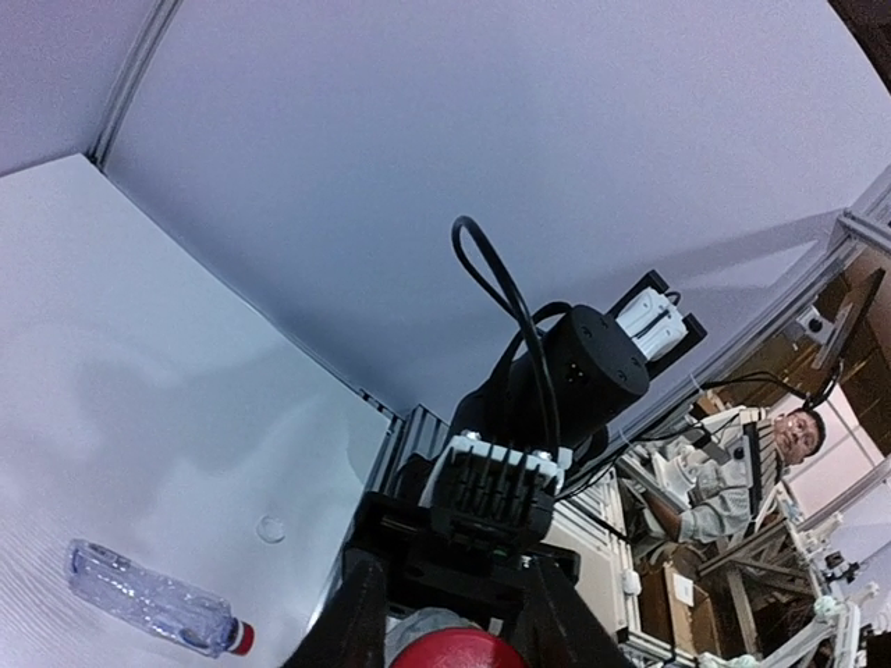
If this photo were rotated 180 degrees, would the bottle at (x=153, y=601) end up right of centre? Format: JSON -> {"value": "yes"}
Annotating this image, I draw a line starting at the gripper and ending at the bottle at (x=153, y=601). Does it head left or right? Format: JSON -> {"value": "left"}
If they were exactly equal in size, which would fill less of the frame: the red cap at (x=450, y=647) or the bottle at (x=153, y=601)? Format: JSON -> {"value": "the bottle"}
